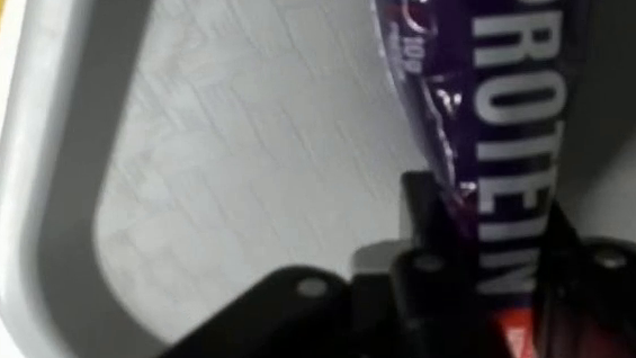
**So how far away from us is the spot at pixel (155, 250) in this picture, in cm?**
about 19.7 centimetres

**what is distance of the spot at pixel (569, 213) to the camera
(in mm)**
about 185 millimetres

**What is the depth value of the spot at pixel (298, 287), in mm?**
about 123 millimetres

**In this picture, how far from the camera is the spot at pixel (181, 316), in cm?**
about 20.7 centimetres

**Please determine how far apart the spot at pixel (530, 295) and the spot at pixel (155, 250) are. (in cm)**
about 9.2 centimetres

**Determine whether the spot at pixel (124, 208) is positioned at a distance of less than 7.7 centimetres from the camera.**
nope

